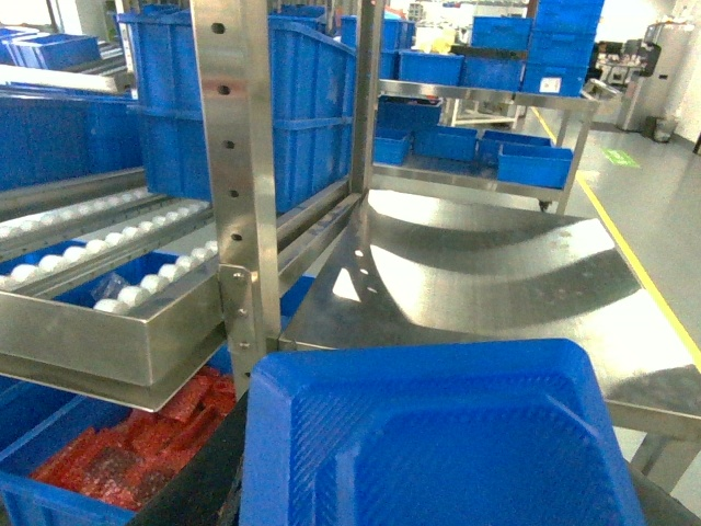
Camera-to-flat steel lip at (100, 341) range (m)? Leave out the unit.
0.398
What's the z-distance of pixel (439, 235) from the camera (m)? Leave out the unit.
0.914
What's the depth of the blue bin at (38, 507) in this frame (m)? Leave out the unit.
0.665
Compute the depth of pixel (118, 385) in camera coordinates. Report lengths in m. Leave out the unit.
0.421
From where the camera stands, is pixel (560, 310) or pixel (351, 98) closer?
pixel (560, 310)
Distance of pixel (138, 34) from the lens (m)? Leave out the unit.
0.787
